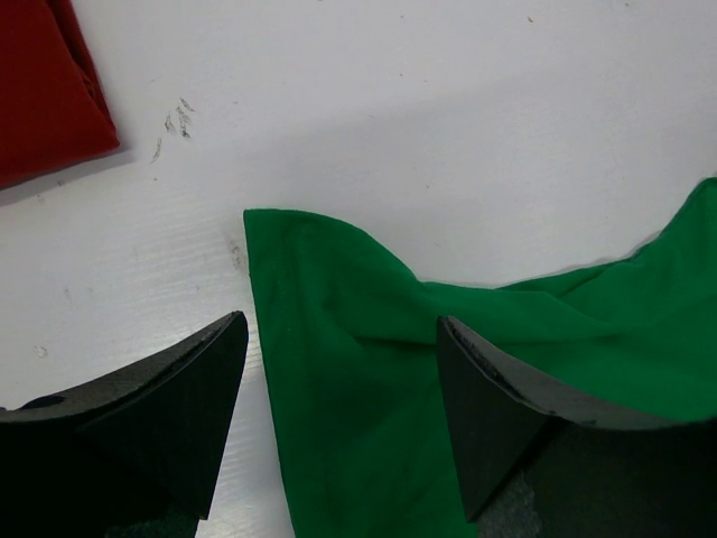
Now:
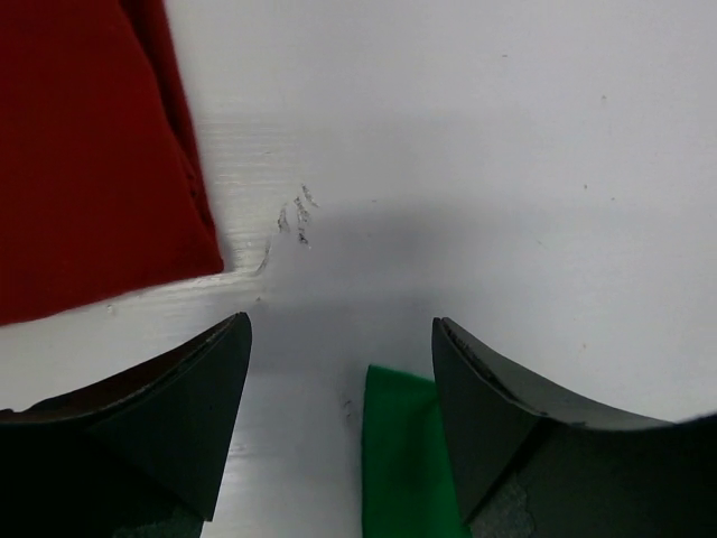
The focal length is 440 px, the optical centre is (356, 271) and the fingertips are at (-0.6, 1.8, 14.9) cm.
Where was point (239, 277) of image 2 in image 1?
[138, 165]
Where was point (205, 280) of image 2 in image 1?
[113, 171]
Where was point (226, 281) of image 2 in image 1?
[129, 170]
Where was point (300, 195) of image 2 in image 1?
[180, 105]
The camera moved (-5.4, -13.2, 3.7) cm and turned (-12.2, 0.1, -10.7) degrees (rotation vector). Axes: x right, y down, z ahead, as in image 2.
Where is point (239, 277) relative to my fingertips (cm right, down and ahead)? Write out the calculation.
Same point in image 1: (138, 165)
Lens distortion: small
With the camera's turn undone = (138, 165) rotated by (12.2, -0.1, 10.7) degrees = (152, 15)
Shift in y = 15 - 277 = -262 px
Pixels from centre = 15 - 271 = -256 px
Depth = (focal length * move down - pixels from centre * move ahead) / shift = (440 * (-13.2) - (-256) * 3.7) / (-262) = (-5808 - (-947.2)) / (-262) = -4860.8 / (-262) = 18.6 cm
Right of the camera = (x - centre x) * depth / focal length = (239 - 356) * 18.6 / 440 = -4.9 cm
Down from the camera = (y - centre y) * depth / focal length = (277 - 271) * 18.6 / 440 = 0.3 cm
Offset = (right, down, depth) - fingertips = (-4.9, 0.3, 18.6) - (-0.6, 1.8, 14.9) = (-4.3, -1.5, 3.7) cm
Between the fingers? no
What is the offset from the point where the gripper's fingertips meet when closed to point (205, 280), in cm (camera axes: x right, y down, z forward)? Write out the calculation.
Same point in image 1: (113, 171)
Lens distortion: small
With the camera's turn undone = (113, 171) rotated by (12.2, -0.1, 10.7) degrees = (125, 17)
Shift in y = 17 - 280 = -263 px
Pixels from centre = 17 - 271 = -254 px
Depth = (focal length * move down - pixels from centre * move ahead) / shift = (440 * (-13.2) - (-254) * 3.7) / (-263) = (-5808 - (-939.8)) / (-263) = -4868.2 / (-263) = 18.5 cm
Right of the camera = (x - centre x) * depth / focal length = (205 - 356) * 18.5 / 440 = -6.3 cm
Down from the camera = (y - centre y) * depth / focal length = (280 - 271) * 18.5 / 440 = 0.4 cm
Offset = (right, down, depth) - fingertips = (-6.3, 0.4, 18.5) - (-0.6, 1.8, 14.9) = (-5.7, -1.4, 3.6) cm
Between the fingers? no
